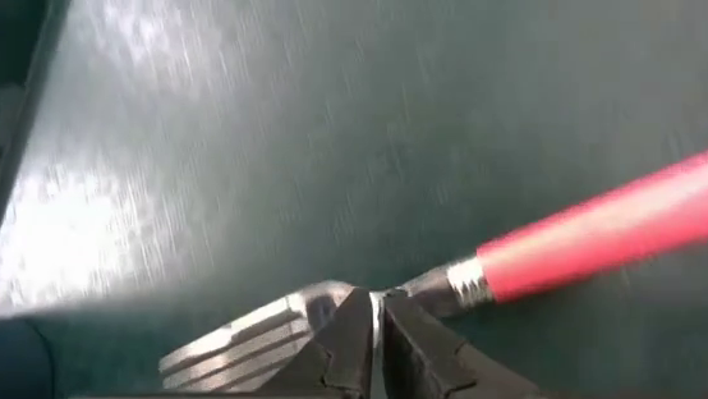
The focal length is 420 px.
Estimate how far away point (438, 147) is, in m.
0.13
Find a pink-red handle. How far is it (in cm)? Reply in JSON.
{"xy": [675, 209], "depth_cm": 9.4}
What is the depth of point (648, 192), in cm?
9.8
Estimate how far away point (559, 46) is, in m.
0.11
